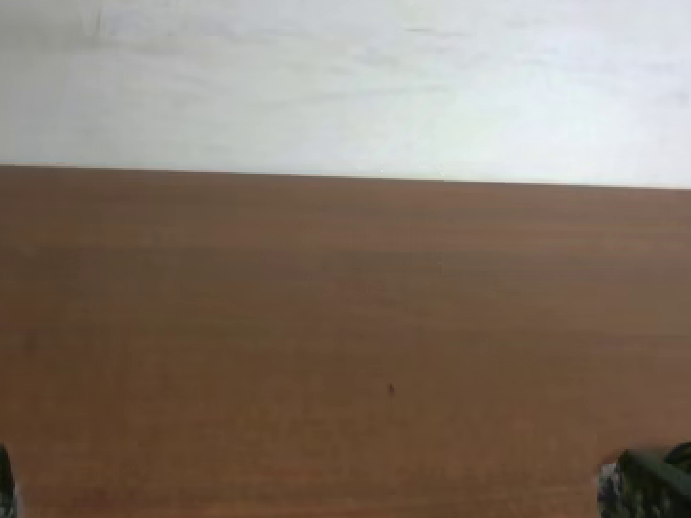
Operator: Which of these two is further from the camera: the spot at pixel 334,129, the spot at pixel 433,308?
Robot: spot at pixel 334,129
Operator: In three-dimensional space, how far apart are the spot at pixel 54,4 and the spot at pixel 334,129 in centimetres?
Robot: 27.1
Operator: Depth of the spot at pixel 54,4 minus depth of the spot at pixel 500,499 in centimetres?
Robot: 22.5
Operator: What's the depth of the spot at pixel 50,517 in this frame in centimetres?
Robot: 27.1
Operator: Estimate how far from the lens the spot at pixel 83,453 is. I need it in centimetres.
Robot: 30.3
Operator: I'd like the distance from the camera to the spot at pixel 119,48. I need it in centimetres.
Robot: 55.1
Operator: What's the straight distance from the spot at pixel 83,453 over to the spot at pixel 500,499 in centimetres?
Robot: 20.6
